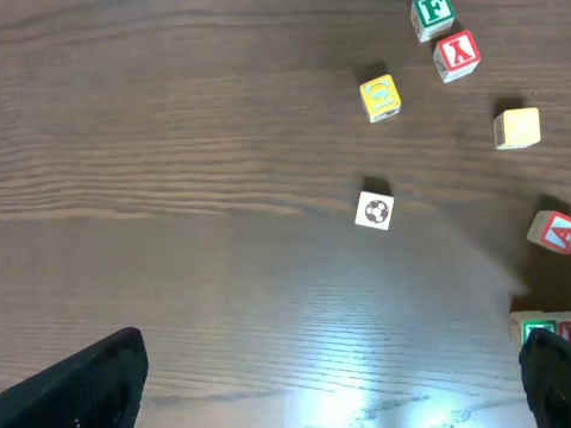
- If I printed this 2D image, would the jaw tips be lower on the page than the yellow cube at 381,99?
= yes
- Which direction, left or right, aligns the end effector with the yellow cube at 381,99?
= right
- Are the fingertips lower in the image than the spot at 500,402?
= no
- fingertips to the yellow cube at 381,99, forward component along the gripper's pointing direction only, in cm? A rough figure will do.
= 29
